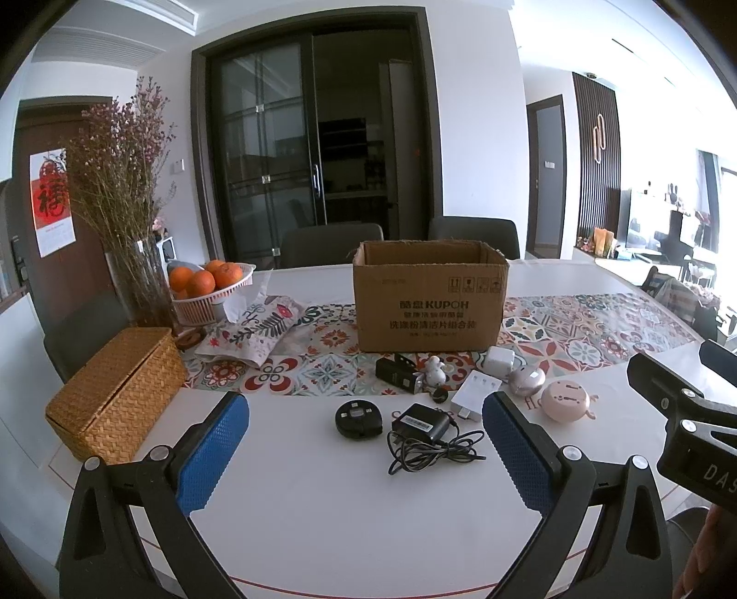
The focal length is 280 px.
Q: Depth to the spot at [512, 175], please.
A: 1433 millimetres
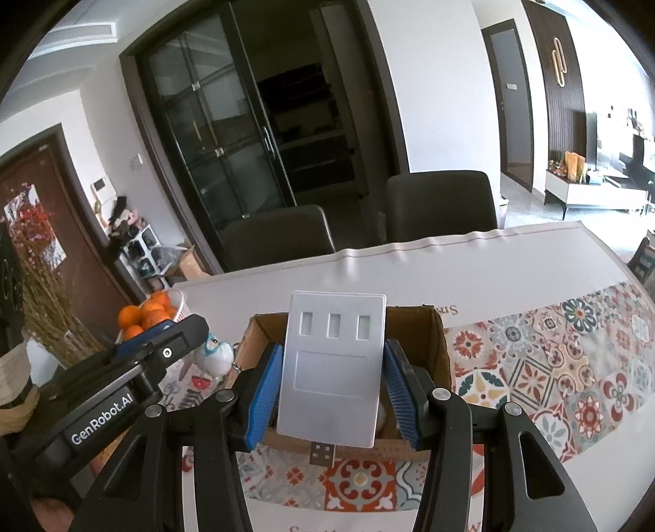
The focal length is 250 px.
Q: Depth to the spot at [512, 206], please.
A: 1970 millimetres
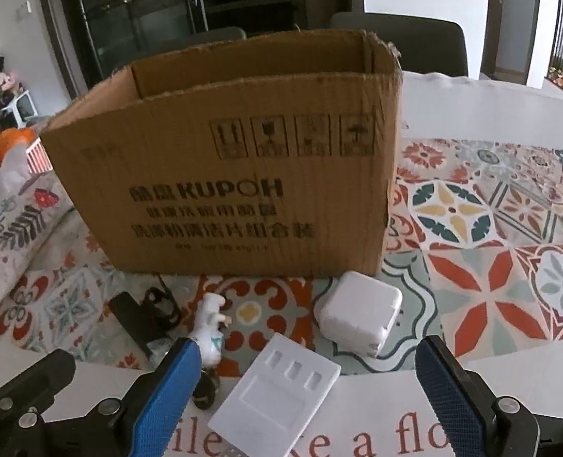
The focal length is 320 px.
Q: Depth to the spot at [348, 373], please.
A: 182 millimetres
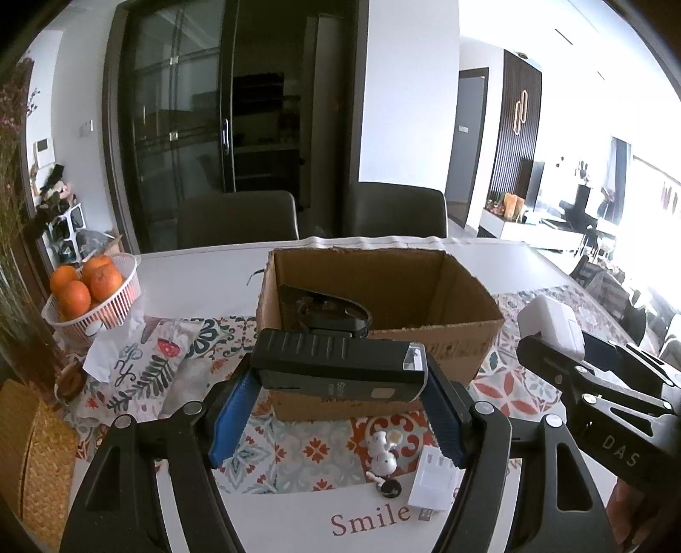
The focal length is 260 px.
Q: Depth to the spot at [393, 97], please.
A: 1134 millimetres
